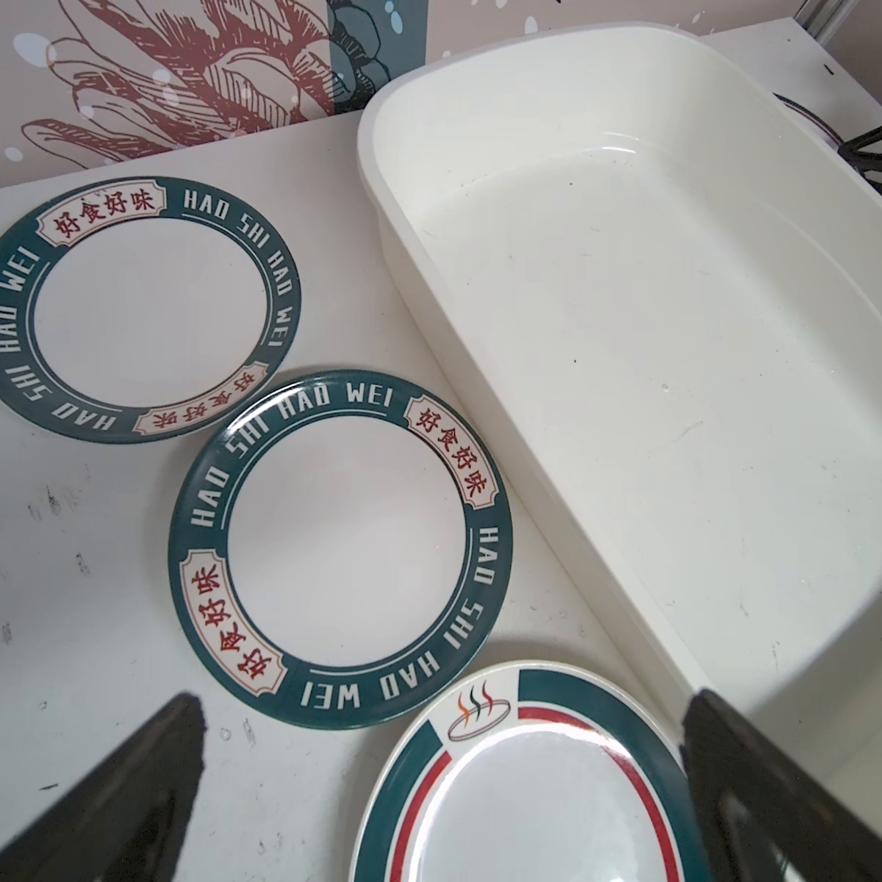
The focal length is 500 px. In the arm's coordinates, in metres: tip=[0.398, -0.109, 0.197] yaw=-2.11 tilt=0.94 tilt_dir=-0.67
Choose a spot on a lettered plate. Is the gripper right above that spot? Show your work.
Lettered plate: at (340, 546)
Going straight down, the gripper lands at: (384, 700)
Offset right in the picture: about -0.027 m
Offset up in the picture: about 0.071 m
Picture right, in the arm's axes = (cos(yaw), sin(yaw)) = (cos(-2.11), sin(-2.11)) = (-0.513, -0.858)
Picture up, in the arm's axes = (-sin(yaw), cos(yaw)) = (0.858, -0.513)
Move = offset right * picture right + offset up * picture up = -0.027 * (-0.513, -0.858) + 0.071 * (0.858, -0.513) = (0.075, -0.013) m
New position = tip + move = (0.398, -0.109) + (0.075, -0.013) = (0.473, -0.122) m
Distance to move = sqrt(0.075^2 + (-0.013)^2) = 0.076 m
Lined up (within 0.02 m)? 0.076 >= 0.02, so no
